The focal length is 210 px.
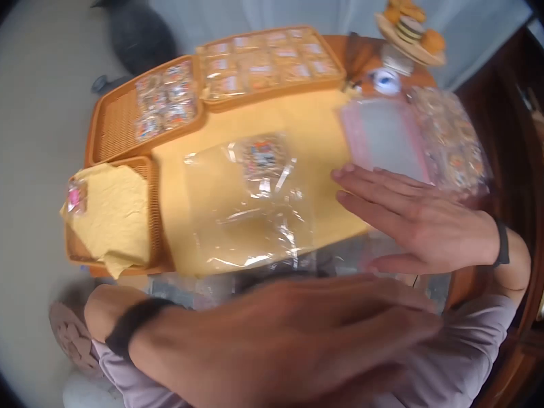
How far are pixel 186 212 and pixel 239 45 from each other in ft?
1.472

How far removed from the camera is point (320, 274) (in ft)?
1.707

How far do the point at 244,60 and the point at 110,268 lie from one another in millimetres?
578

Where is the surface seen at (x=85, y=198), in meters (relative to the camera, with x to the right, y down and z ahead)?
(-0.508, -0.010, 0.399)

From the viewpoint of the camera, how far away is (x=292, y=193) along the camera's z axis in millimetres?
407

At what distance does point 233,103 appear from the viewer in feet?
1.351

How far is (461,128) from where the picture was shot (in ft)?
1.081

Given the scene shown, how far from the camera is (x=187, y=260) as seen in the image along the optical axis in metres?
0.399

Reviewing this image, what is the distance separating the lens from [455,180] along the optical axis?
33.4cm

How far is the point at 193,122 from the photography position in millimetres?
406

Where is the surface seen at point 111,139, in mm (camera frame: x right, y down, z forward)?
(-437, -174, 427)

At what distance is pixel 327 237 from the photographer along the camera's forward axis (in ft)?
1.281

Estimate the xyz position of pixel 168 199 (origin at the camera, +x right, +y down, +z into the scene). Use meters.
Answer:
(-0.221, -0.008, 0.410)

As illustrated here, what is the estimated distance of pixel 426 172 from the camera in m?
0.395

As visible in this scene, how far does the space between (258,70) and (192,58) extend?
7.35 inches
